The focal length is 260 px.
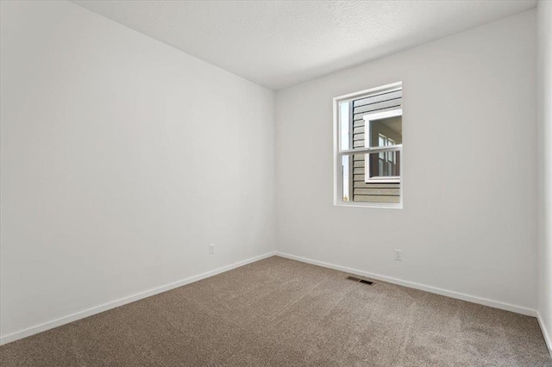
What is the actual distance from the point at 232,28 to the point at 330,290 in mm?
2909

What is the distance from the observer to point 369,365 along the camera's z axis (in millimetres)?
1686

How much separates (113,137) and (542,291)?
156 inches

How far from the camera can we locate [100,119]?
96.1 inches

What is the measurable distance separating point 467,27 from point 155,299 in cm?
411

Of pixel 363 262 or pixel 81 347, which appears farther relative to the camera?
pixel 363 262

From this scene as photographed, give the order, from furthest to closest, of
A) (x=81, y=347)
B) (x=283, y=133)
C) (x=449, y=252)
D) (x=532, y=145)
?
(x=283, y=133) → (x=449, y=252) → (x=532, y=145) → (x=81, y=347)

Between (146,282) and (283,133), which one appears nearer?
(146,282)

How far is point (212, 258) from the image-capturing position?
3416 mm

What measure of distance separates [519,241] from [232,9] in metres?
3.30

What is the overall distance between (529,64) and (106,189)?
13.0 ft

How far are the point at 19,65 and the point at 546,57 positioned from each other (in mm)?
3894

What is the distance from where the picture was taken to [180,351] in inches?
72.4

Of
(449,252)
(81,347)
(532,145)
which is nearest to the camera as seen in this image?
(81,347)

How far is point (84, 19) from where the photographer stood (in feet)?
7.66

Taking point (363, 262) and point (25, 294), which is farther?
point (363, 262)

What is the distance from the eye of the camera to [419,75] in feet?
9.59

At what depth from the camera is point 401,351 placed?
1824 millimetres

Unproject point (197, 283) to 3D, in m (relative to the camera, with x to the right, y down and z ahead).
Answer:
(-0.93, 1.18, 3.10)

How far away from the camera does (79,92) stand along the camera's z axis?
2.32 metres

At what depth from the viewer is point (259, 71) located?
12.0 feet

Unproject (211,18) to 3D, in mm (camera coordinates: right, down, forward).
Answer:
(-601, -1545, 2473)

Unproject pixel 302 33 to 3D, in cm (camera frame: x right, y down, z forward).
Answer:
(27, -154, 271)
